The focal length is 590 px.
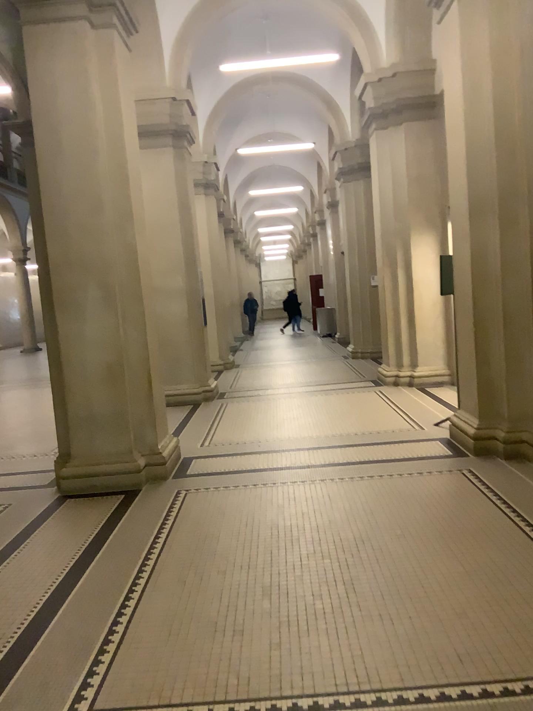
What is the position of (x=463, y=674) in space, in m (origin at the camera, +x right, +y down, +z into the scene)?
(0.78, 1.29, 2.31)

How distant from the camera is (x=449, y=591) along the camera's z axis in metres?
2.93

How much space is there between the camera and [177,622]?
284 centimetres

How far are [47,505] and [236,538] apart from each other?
1.77 m

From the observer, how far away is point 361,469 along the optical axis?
4.96m

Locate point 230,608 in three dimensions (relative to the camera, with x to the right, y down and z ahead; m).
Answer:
(-0.17, 1.30, 2.93)

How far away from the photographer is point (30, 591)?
10.8ft

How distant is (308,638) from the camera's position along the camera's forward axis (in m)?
2.62

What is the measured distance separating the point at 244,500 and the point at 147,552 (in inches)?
39.7

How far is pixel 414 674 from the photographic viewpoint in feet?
7.66

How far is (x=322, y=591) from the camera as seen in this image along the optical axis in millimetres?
3020

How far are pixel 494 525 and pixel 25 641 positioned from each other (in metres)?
2.73

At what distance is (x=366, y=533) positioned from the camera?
12.1 feet

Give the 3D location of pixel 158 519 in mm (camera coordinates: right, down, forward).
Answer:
(-772, 1237, 4234)

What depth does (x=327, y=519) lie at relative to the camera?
3.97 metres
